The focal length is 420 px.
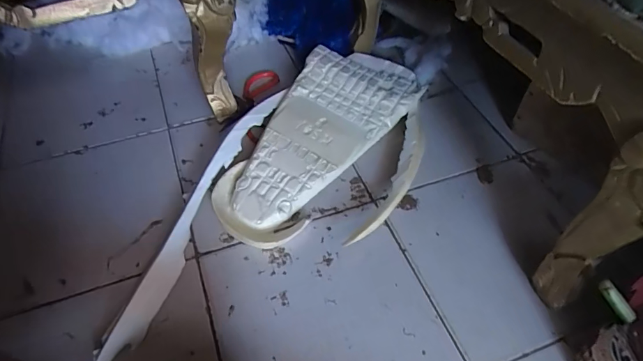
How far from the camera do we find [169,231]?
65.2cm

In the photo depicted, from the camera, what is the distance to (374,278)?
0.614 meters

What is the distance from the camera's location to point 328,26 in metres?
0.926

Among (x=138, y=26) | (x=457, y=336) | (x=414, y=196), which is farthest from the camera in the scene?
(x=138, y=26)

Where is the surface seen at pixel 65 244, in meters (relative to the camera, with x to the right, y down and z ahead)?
(-0.401, 0.101, 0.652)

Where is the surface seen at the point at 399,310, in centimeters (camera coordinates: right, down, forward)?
(11.0, 18.4, 58.7)

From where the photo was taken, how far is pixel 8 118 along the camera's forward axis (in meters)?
0.806

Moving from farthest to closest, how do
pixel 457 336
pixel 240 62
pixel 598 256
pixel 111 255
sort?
1. pixel 240 62
2. pixel 111 255
3. pixel 457 336
4. pixel 598 256

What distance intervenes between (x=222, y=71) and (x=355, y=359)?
51.9cm

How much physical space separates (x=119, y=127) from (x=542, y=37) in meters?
0.723

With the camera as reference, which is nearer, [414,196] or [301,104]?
[414,196]

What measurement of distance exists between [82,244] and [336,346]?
0.421m

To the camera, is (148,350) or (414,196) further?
(414,196)

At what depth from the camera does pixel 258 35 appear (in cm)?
97.2

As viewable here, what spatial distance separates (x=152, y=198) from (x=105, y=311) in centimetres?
19.7

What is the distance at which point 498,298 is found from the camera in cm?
60.8

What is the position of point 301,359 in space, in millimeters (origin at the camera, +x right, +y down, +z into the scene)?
(-26, 235, 545)

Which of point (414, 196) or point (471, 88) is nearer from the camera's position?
point (414, 196)

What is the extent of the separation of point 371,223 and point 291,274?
14.2 centimetres

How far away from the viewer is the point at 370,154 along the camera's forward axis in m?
0.756

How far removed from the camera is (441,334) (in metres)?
0.567

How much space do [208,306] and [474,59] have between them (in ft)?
2.466

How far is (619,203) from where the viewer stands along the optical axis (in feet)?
1.377
